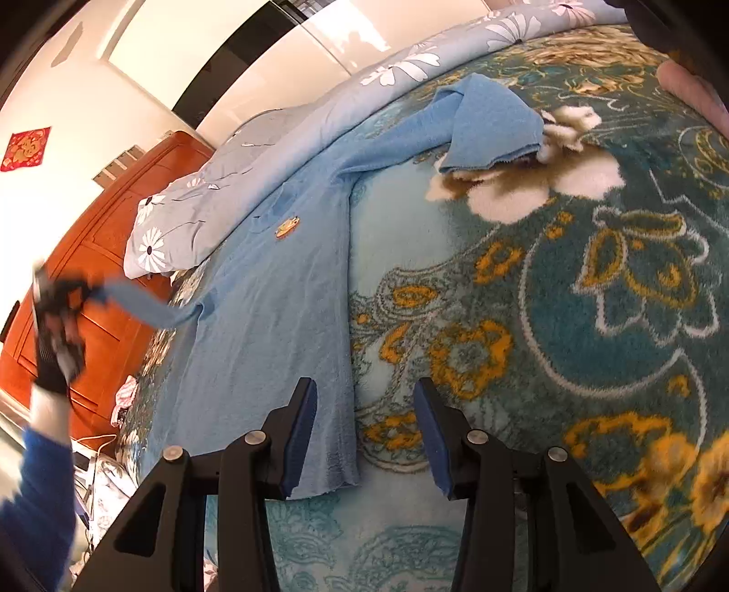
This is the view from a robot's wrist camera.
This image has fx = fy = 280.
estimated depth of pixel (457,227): 16 cm
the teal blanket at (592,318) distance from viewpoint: 8 cm
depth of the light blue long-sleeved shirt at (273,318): 25 cm
